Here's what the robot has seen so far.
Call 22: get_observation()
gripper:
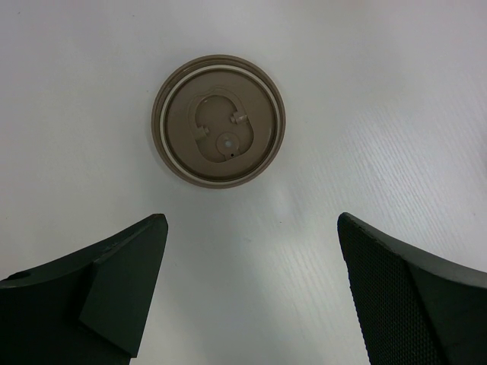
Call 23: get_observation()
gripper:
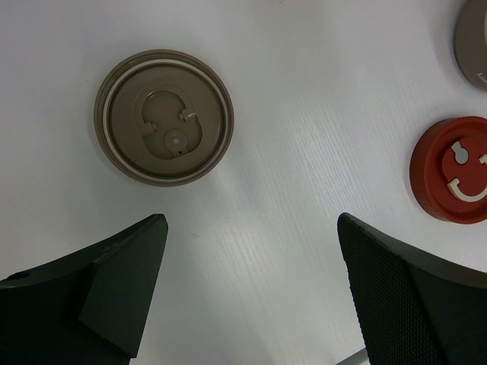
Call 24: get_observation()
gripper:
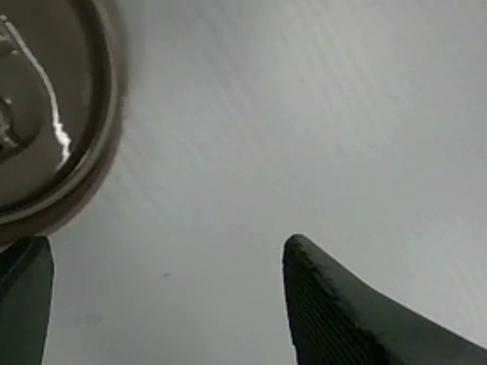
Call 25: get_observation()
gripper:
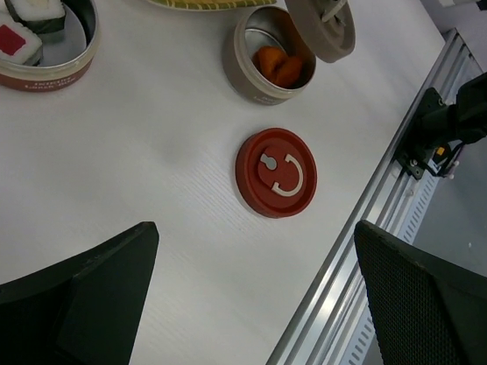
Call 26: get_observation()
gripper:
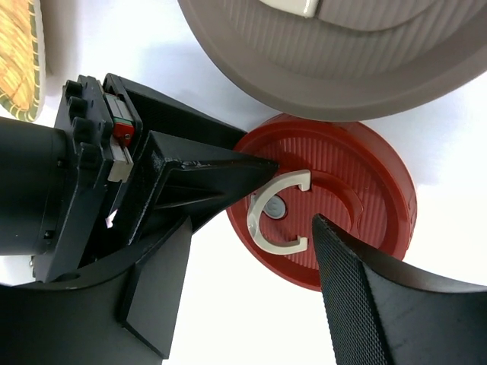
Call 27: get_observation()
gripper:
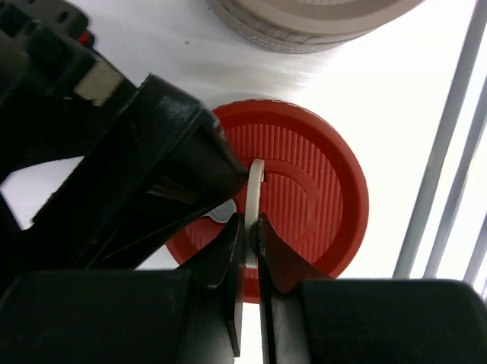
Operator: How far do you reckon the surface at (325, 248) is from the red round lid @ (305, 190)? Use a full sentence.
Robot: In the real scene, the surface at (325, 248) and the red round lid @ (305, 190) are separated by 3.7 centimeters, point to point.
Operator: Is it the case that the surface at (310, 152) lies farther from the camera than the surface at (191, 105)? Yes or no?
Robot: yes
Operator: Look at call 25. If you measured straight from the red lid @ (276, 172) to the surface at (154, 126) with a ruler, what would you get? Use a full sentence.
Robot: Measured in 3D, the distance from the red lid @ (276, 172) to the surface at (154, 126) is 15.6 centimeters.
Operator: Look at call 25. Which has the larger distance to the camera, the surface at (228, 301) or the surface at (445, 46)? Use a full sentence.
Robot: Of the two, the surface at (228, 301) and the surface at (445, 46), the farther is the surface at (445, 46).
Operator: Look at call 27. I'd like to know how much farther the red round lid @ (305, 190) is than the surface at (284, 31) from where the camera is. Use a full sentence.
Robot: The camera's distance to the red round lid @ (305, 190) is greater than its distance to the surface at (284, 31) by 4.9 centimeters.
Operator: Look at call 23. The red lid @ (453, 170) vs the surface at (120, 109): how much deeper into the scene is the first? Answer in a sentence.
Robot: The depth of the red lid @ (453, 170) minus the depth of the surface at (120, 109) comes out to 5.5 centimeters.
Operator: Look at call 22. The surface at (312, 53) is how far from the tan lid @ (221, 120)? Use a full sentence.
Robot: The distance from the tan lid @ (221, 120) to the surface at (312, 53) is 10.2 centimeters.
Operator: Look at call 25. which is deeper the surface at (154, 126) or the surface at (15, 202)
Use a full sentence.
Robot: Of the surface at (154, 126) and the surface at (15, 202), the one with the larger depth is the surface at (154, 126).
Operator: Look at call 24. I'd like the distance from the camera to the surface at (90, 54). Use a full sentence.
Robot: The surface at (90, 54) appears at a camera distance of 19.0 centimeters.
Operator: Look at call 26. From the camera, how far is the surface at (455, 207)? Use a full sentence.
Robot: Measured from the camera, the surface at (455, 207) is 14.5 centimeters away.
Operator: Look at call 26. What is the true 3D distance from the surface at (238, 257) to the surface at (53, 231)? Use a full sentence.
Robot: Measured in 3D, the distance from the surface at (238, 257) to the surface at (53, 231) is 15.9 centimeters.
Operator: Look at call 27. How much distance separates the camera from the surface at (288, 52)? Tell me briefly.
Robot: The scene depth at the surface at (288, 52) is 16.0 centimeters.
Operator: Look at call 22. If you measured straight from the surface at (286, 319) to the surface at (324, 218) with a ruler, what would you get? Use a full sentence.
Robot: The distance of the surface at (286, 319) from the surface at (324, 218) is about 9.6 centimeters.
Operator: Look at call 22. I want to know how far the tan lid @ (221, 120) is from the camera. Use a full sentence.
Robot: The distance between the lens and the tan lid @ (221, 120) is 26.2 centimeters.
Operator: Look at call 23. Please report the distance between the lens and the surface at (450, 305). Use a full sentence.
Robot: The z-distance from the camera to the surface at (450, 305) is 6.4 centimeters.
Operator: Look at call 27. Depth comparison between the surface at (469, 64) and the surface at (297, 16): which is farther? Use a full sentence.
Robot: Comparing the surface at (469, 64) with the surface at (297, 16), the object at greater depth is the surface at (469, 64).
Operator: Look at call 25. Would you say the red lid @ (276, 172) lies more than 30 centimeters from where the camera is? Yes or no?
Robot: yes
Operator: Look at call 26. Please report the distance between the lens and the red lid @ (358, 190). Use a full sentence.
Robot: The estimated depth of the red lid @ (358, 190) from the camera is 15.1 centimeters.
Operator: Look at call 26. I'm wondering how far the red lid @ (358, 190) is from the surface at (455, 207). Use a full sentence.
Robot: The Euclidean distance from the surface at (455, 207) to the red lid @ (358, 190) measures 4.7 centimeters.
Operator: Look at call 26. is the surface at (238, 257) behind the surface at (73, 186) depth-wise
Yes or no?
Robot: yes
